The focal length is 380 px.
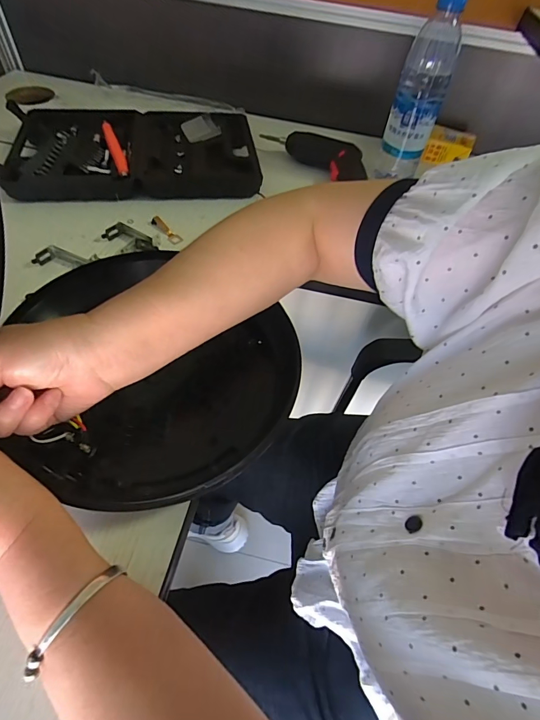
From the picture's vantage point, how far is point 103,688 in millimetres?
186

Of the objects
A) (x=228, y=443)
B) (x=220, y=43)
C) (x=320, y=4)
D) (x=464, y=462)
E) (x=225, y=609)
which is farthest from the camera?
(x=220, y=43)

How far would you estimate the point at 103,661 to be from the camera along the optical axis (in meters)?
0.19

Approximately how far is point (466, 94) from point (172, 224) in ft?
1.66

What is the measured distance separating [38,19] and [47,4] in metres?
0.04

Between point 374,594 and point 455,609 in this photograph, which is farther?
point 374,594

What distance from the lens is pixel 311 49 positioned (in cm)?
62.1

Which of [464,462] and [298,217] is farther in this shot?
[298,217]

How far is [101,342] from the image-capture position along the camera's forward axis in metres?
0.24

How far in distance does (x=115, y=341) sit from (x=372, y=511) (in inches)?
8.10

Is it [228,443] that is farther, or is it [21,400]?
[228,443]

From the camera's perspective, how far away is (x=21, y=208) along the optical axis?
0.48 meters

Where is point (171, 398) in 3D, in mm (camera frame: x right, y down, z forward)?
(-88, 34, 339)

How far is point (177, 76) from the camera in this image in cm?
70.7

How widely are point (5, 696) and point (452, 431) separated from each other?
1.008ft

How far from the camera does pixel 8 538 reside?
20.6 centimetres

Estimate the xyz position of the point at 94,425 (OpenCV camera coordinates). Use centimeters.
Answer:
(-14.0, 5.3, 30.3)

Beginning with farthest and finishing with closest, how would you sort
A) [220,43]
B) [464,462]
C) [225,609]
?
[220,43] > [225,609] > [464,462]

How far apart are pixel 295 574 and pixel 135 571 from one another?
10.36 inches

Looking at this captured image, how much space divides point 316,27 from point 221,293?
565 mm

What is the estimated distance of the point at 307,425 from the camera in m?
0.63

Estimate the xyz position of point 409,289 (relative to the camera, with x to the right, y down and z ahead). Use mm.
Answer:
(94, -48, 254)

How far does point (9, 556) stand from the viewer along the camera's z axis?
20.5cm
